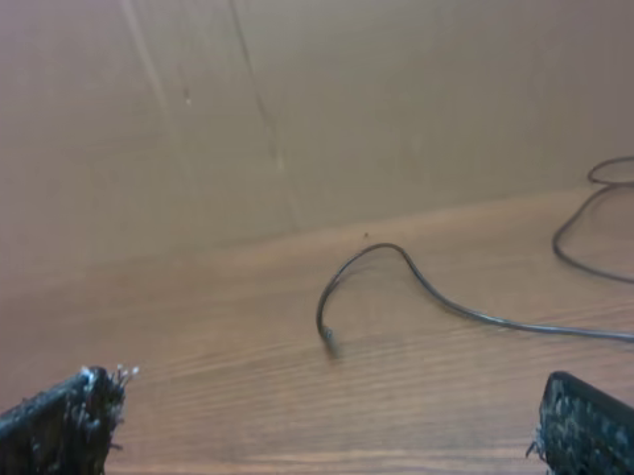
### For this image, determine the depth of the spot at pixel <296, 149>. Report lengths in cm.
60.1 cm

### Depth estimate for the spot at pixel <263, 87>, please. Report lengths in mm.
571 mm

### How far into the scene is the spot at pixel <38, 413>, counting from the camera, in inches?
2.8 in

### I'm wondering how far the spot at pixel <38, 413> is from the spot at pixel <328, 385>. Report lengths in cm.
30.5 cm

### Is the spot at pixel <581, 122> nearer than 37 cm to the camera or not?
No

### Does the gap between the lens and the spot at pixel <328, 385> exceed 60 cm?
No

